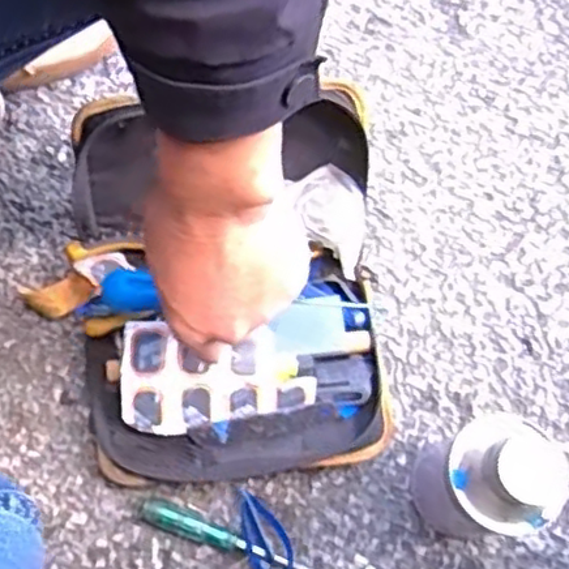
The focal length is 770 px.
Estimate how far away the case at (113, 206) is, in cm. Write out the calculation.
Endpoints: (323, 81), (323, 467)
Actual span ≈ 25.7 cm
Span in pixels = 467 − 81 = 386 px
Depth = focal length × actual span / span in pixels = 770 × 25.7 / 386 = 51.3 cm
